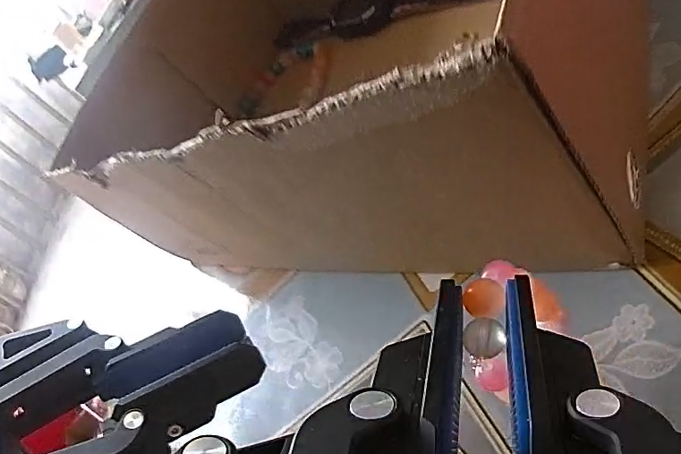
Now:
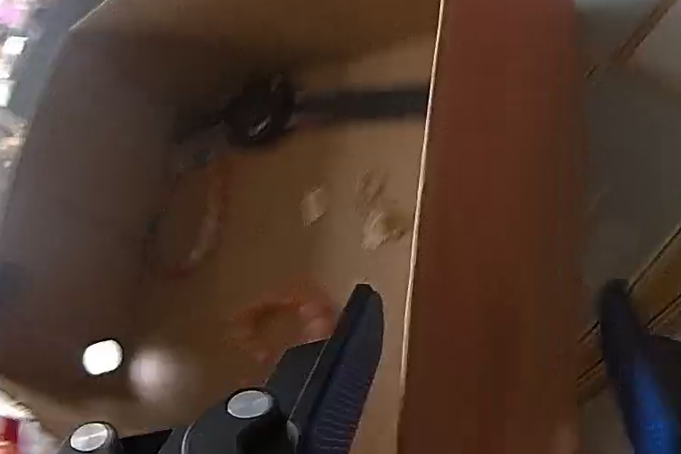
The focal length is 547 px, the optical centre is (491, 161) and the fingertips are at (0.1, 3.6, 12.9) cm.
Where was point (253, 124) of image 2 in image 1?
[359, 14]
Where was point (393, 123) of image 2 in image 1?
[486, 0]
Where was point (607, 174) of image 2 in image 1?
[665, 9]
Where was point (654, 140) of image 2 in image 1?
out of view
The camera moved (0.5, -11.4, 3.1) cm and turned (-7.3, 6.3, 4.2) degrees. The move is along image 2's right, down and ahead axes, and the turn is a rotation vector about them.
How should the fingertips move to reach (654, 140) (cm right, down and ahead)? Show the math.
Same point in image 1: out of view, so can't triangulate
Depth by eye ~ 20.8 cm
Right of the camera ~ 6.4 cm
Down from the camera ~ -0.9 cm
Offset = (right, down, depth) - fingertips = (6.4, -0.9, 20.8) - (0.1, 3.6, 12.9) = (6.3, -4.5, 7.9) cm
Between the fingers? no
